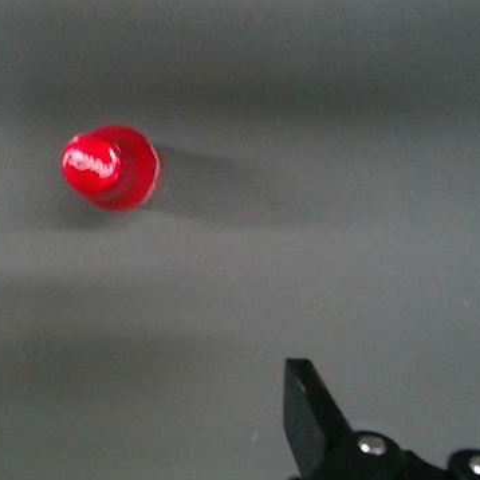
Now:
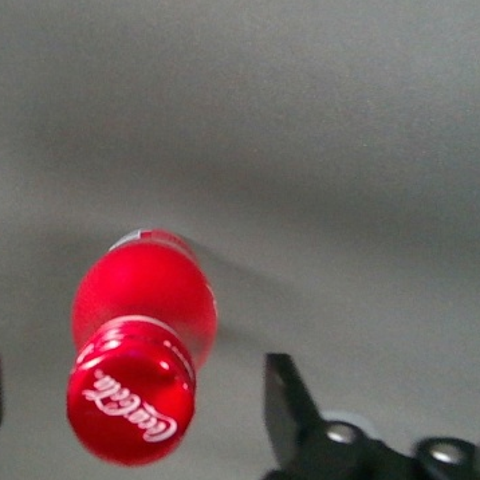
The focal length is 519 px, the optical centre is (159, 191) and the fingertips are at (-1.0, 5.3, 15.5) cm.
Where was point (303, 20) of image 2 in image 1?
out of view
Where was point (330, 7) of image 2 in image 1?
out of view
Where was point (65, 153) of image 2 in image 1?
[56, 105]
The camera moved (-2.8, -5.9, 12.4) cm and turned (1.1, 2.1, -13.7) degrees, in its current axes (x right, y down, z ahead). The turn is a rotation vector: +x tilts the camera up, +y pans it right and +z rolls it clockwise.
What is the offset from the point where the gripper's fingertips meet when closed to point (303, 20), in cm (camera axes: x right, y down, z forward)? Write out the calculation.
In image 1: out of view, so can't triangulate
Estimated depth ≈ 29.4 cm
Right of the camera = (x - centre x) · depth / focal length = (303 - 159) · 29.4 / 519 = 8.2 cm
Down from the camera = (y - centre y) · depth / focal length = (20 - 191) · 29.4 / 519 = -9.7 cm
Offset = (right, down, depth) - fingertips = (8.2, -9.7, 29.4) - (-1.0, 5.3, 15.5) = (9.2, -15.0, 13.9) cm
Between the fingers? no
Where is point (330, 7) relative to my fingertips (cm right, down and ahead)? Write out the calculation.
In image 1: out of view, so can't triangulate
Estimated depth ≈ 29.5 cm
Right of the camera = (x - centre x) · depth / focal length = (330 - 159) · 29.5 / 519 = 9.7 cm
Down from the camera = (y - centre y) · depth / focal length = (7 - 191) · 29.5 / 519 = -10.5 cm
Offset = (right, down, depth) - fingertips = (9.7, -10.5, 29.5) - (-1.0, 5.3, 15.5) = (10.7, -15.8, 14.0) cm
Between the fingers? no
